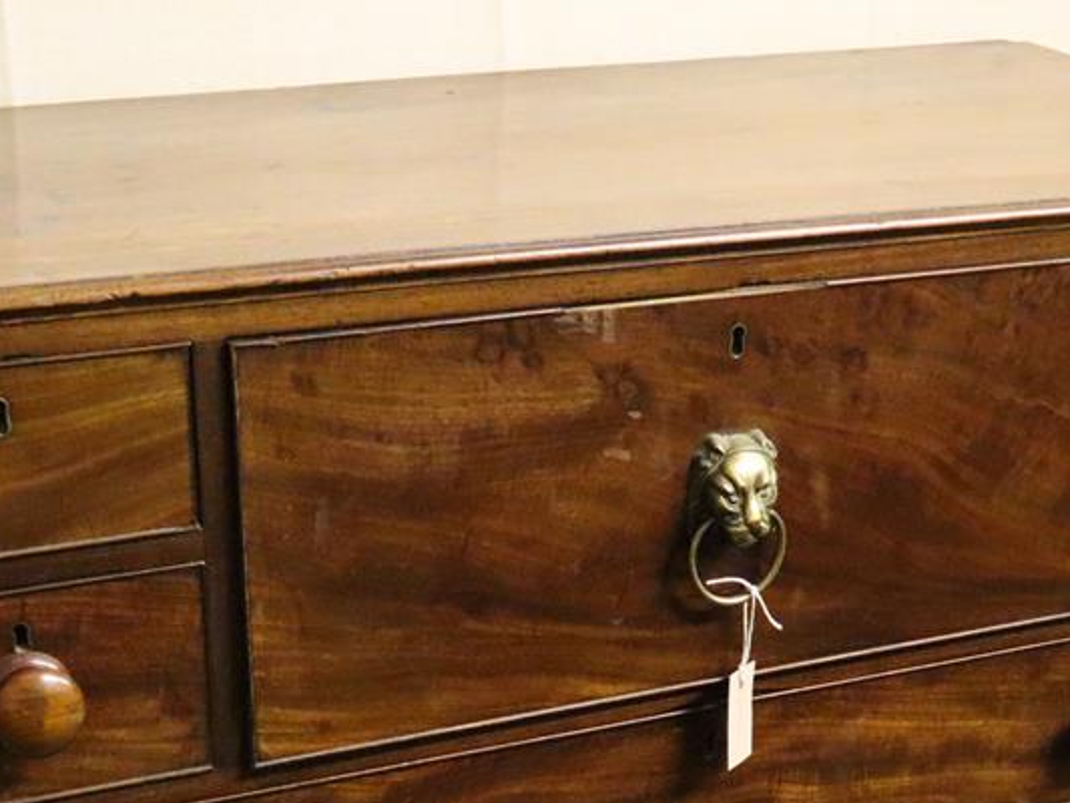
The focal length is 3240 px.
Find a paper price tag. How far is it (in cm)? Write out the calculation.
Location: (741, 675)
Edge pixels: (733, 767), (749, 583)
Apparent size = √((749 − 733)² + (767 − 583)²) = 185 px
Physical size ≈ 12.6 cm
Distance from the camera = focal length × physical size / apparent size = 3240 × 12.6 / 185 = 220.7 cm
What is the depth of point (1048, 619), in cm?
230.6
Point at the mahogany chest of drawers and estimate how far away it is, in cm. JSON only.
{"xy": [486, 737], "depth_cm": 215.0}
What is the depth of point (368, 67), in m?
2.51
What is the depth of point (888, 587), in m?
2.23
